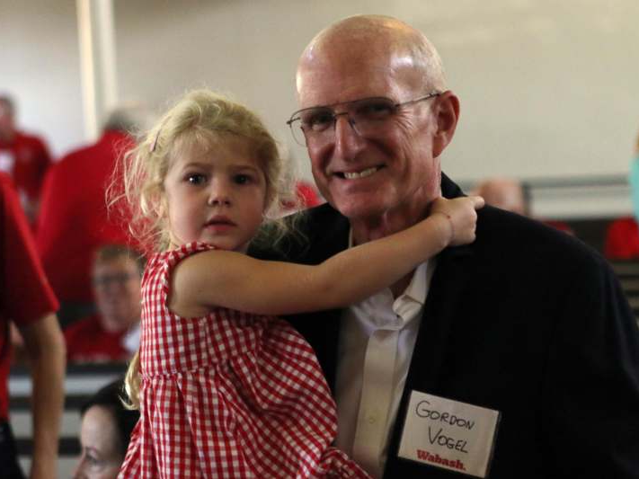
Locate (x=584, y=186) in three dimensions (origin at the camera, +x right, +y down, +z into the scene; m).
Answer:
(2.07, -0.41, 8.22)

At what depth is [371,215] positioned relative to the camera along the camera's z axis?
1713mm

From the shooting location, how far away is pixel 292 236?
1929mm

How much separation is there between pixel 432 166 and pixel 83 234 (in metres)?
3.01

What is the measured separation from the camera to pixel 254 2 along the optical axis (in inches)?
363

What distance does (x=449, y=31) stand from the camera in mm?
8602

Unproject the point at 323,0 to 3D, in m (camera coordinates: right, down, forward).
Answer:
(0.04, -2.05, 9.02)

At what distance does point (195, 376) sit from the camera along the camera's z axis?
1644 mm

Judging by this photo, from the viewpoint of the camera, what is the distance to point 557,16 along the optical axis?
8.31m

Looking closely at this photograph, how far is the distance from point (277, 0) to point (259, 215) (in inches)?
301

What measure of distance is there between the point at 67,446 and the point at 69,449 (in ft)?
0.05

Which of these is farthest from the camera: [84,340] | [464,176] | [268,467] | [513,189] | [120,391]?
[464,176]

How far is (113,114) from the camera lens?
15.2ft

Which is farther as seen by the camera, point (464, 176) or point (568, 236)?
point (464, 176)

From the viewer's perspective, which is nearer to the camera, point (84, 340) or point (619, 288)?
point (619, 288)

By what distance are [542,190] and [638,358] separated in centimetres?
686

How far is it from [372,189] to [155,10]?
8.18 metres

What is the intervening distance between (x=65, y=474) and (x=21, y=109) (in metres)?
6.89

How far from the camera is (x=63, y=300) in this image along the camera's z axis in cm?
461

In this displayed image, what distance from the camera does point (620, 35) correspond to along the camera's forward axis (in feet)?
26.9

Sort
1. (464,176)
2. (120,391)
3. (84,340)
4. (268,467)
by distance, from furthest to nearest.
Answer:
1. (464,176)
2. (84,340)
3. (120,391)
4. (268,467)

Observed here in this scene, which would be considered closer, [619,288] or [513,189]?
[619,288]

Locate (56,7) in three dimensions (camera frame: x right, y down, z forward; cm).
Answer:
(-246, -217, 981)
